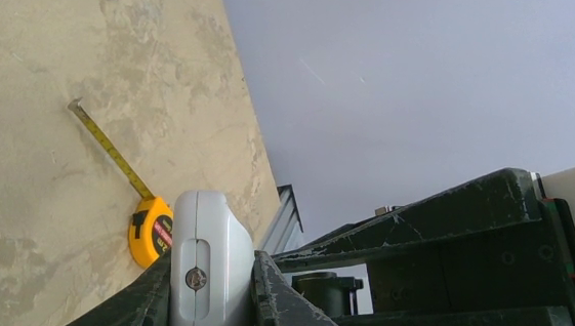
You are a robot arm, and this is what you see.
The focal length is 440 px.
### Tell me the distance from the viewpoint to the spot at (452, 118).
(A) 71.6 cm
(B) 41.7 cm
A

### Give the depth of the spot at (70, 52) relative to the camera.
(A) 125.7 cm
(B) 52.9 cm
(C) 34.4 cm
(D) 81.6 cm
C

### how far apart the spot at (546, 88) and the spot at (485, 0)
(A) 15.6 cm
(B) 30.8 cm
A

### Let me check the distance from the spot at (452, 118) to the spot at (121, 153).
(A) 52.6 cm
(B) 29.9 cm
A

